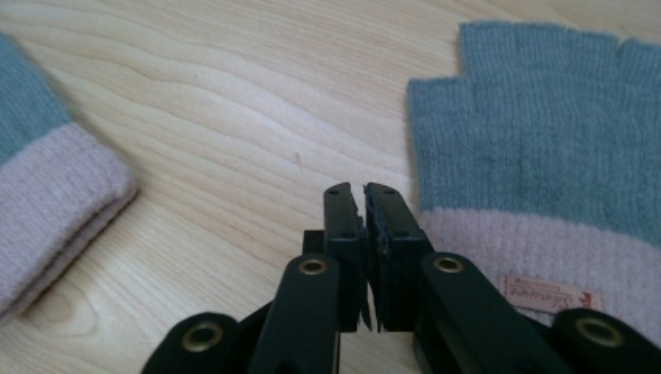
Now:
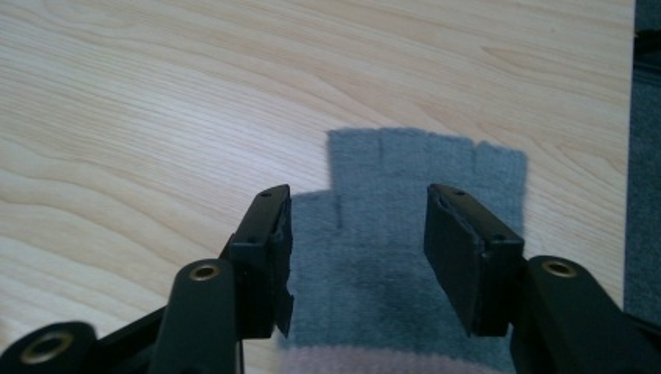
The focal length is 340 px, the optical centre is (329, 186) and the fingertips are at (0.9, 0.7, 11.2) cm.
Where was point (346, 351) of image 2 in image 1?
[492, 214]
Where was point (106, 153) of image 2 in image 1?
[236, 40]
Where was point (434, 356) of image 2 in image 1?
[582, 225]
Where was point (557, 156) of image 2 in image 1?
out of view
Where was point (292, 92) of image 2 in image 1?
out of view
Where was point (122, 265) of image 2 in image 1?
[258, 137]
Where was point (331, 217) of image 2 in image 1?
[468, 100]
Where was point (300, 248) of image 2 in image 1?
[436, 128]
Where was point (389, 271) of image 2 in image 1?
[532, 148]
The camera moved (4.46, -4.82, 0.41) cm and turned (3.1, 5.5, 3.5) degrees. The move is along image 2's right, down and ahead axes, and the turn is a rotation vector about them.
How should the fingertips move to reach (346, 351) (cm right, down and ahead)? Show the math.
Match in image 1: (492, 214)
Lens distortion: small
Corrected for the turn = (492, 214) rotated by (-3.1, -5.5, -3.5) degrees = (456, 222)
Parallax in y = 222 - 351 = -129 px
Pixels from centre = 222 - 186 = 36 px
Depth = (focal length · move down - pixels from centre · move ahead) / parallax = (340 · (-4.82) - 36 · 0.41) / (-129) = (-1638.8 - 14.76) / (-129) = -1653.56 / (-129) = 12.8 cm
Right of the camera = (x - centre x) · depth / focal length = (346 - 329) · 12.8 / 340 = 0.6 cm
Down from the camera = (y - centre y) · depth / focal length = (351 - 186) · 12.8 / 340 = 6.2 cm
Offset = (right, down, depth) - fingertips = (0.6, 6.2, 12.8) - (0.9, 0.7, 11.2) = (-0.3, 5.5, 1.6) cm
Would the fingertips close on that exact spot? no
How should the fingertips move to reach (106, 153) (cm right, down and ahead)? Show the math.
Match in image 1: (236, 40)
Lens distortion: small
Corrected for the turn = (236, 40) rotated by (-3.1, -5.5, -3.5) degrees = (194, 64)
Parallax in y = 64 - 153 = -89 px
Pixels from centre = 64 - 186 = -122 px
Depth = (focal length · move down - pixels from centre · move ahead) / parallax = (340 · (-4.82) - (-122) · 0.41) / (-89) = (-1638.8 - (-50.02)) / (-89) = -1588.78 / (-89) = 17.9 cm
Right of the camera ≈ -11.9 cm
Down from the camera ≈ -1.8 cm
Offset = (right, down, depth) - fingertips = (-11.9, -1.8, 17.9) - (0.9, 0.7, 11.2) = (-12.8, -2.5, 6.7) cm
Would the fingertips close on that exact spot? no
